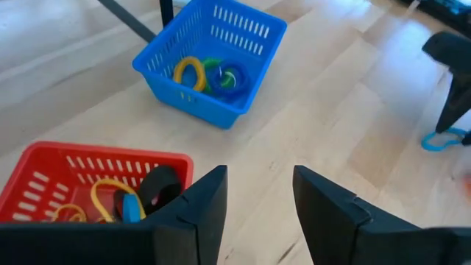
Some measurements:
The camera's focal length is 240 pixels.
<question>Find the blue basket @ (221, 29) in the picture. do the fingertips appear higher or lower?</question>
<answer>The fingertips are lower in the picture.</answer>
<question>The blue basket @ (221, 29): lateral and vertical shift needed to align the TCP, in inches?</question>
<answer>I'd say 1 inch to the left and 3 inches up.</answer>
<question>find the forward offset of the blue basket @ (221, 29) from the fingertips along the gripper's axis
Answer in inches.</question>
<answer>Close to 10 inches.</answer>
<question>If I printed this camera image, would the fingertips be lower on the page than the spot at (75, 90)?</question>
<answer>Yes.</answer>
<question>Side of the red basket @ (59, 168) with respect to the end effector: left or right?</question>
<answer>Left, judging by the image.</answer>
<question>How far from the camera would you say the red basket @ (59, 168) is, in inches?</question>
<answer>It's 7 inches away.</answer>
